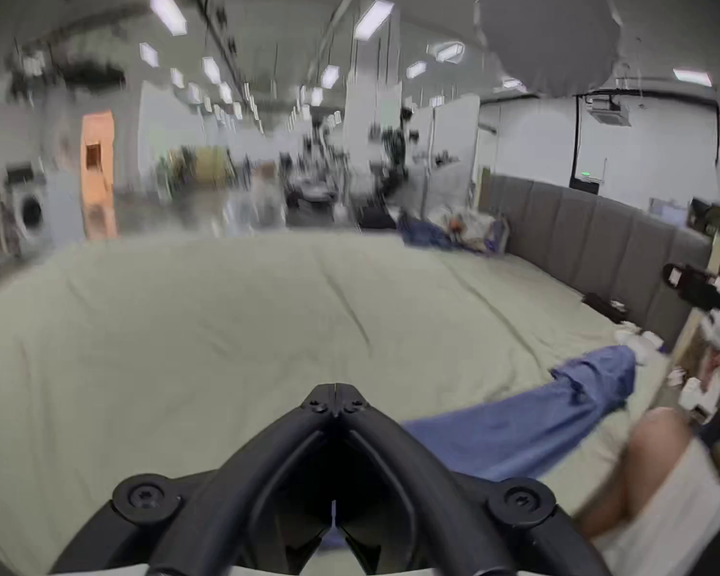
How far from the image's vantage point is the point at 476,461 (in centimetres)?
26.5

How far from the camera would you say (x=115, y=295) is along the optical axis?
459 millimetres

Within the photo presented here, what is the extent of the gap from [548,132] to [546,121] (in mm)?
367

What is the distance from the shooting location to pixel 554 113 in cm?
564.1

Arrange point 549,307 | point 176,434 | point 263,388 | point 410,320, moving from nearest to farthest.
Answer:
point 176,434, point 263,388, point 410,320, point 549,307

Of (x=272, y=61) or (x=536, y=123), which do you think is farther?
(x=536, y=123)

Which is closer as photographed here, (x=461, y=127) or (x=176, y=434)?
(x=176, y=434)

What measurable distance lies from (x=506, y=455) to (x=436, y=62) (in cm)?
901.6

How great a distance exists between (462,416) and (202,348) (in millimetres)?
395

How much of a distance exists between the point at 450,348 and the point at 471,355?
1.66 inches

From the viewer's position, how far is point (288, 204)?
407.2cm

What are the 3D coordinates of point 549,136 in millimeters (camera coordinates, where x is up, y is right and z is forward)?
(4324, 5773, 6072)

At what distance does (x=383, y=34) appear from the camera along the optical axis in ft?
15.160

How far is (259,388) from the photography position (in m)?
0.332

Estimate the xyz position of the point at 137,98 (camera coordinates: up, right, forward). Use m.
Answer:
(4.558, -5.305, 3.988)

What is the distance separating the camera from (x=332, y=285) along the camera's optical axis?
668mm

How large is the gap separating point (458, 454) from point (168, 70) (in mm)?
8703

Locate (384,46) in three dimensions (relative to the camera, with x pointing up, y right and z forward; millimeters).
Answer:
(5671, 726, 4786)

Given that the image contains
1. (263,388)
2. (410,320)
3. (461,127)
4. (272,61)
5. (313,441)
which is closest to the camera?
(313,441)

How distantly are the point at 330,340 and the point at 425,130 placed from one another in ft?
12.899

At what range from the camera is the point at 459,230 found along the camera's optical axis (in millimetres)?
1136

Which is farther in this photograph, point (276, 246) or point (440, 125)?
point (440, 125)

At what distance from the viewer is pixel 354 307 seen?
57.5cm
